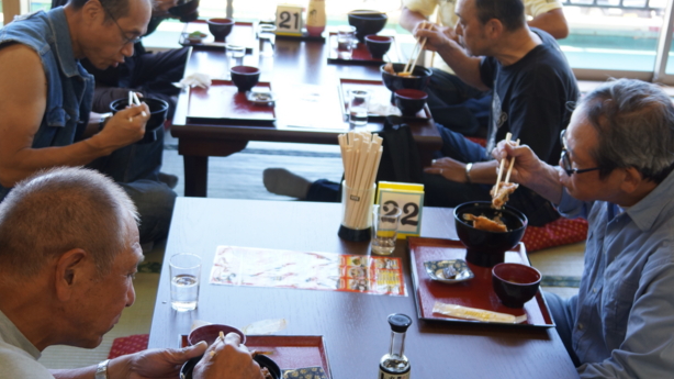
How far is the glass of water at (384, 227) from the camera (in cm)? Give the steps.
Endpoints: (379, 204), (374, 254)
Real size ≈ 11.2 cm
Size in pixels = √((379 - 374)² + (254 - 204)²) = 50 px
Focal length ≈ 1020 px
Distance = focal length × real size / size in pixels = 1020 × 11.2 / 50 = 228.5 cm
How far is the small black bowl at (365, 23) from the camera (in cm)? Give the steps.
Endpoints: (348, 20), (387, 20)
Real size ≈ 14.6 cm
Size in pixels = 387 - 348 = 39 px
Distance = focal length × real size / size in pixels = 1020 × 14.6 / 39 = 381.8 cm
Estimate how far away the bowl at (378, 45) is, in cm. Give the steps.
Endpoints: (364, 41), (392, 41)
Real size ≈ 10.1 cm
Size in pixels = 392 - 364 = 28 px
Distance = focal length × real size / size in pixels = 1020 × 10.1 / 28 = 367.9 cm
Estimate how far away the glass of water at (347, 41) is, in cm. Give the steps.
Endpoints: (347, 26), (347, 59)
Real size ≈ 12.2 cm
Size in pixels = 59 - 26 = 33 px
Distance = focal length × real size / size in pixels = 1020 × 12.2 / 33 = 377.1 cm
